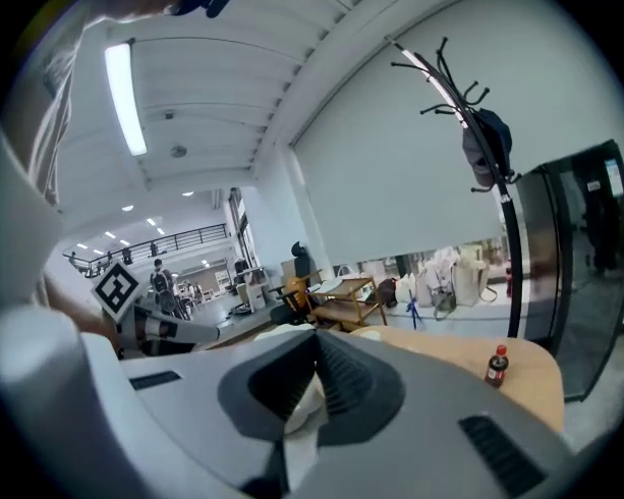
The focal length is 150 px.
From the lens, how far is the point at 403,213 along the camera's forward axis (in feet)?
3.528

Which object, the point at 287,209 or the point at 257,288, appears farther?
the point at 257,288

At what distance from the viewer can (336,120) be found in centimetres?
132.0

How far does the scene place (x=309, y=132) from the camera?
5.466 ft

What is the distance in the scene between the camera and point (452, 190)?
2.451 ft

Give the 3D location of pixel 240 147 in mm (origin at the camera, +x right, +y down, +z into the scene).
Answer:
(-1156, -1646, 2096)

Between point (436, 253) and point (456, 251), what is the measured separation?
186mm

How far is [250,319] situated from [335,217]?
2.115 m

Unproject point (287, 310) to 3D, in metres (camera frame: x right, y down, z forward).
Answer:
(-0.290, 0.707, 1.699)

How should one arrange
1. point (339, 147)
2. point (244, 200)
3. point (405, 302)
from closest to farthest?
point (405, 302) → point (339, 147) → point (244, 200)

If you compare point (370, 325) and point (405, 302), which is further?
point (370, 325)

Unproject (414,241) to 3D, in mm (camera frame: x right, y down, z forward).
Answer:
(803, -65, 1050)

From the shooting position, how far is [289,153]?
197.3 centimetres

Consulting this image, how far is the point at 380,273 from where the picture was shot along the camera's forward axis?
1847mm

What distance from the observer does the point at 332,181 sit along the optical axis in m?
1.597

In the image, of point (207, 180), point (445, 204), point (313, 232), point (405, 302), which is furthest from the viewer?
point (207, 180)

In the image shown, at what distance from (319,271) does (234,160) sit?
2.425 m

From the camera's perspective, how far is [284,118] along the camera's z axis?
5.111 ft

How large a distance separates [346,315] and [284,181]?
1.818 m

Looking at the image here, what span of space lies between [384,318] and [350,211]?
41.14 inches

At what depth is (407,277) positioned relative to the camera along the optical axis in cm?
111.9

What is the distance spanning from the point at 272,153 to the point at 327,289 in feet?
7.036

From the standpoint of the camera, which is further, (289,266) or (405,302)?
(289,266)
